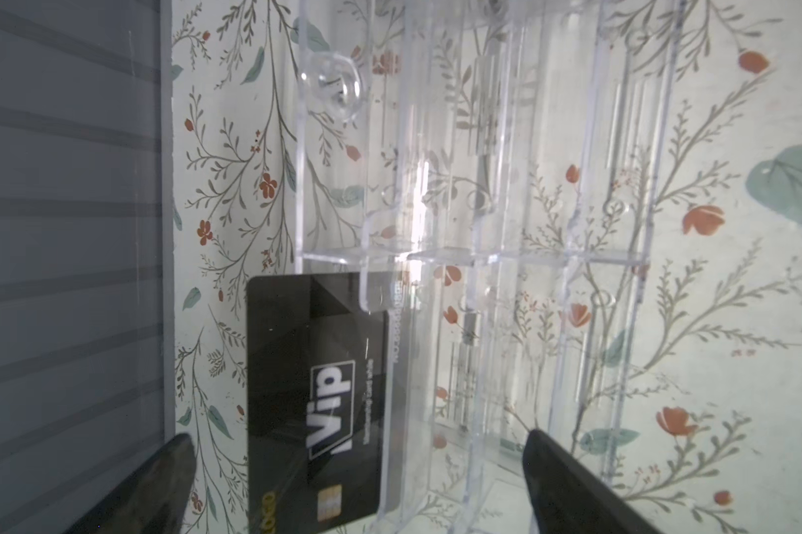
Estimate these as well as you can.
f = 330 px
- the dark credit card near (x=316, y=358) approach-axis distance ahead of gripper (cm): 1.7
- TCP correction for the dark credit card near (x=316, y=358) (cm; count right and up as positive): (-1.3, +1.5)
